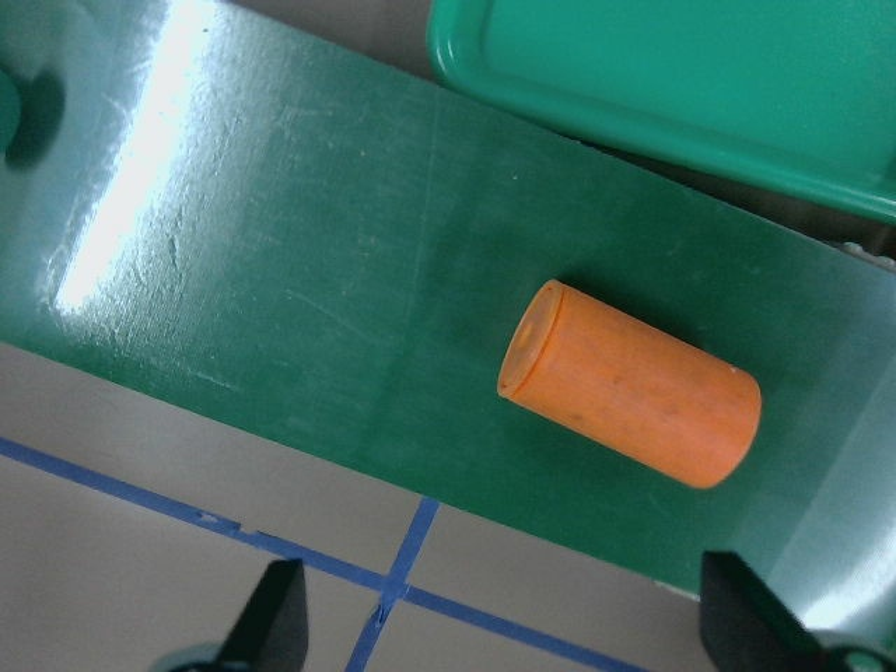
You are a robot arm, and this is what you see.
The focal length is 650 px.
The vertical direction in the picture that takes the green tray at (770, 94) to the orange cylinder is down.
If the orange cylinder were picked up and set down at the green tray at (770, 94), it would have traveled across the image to the right.
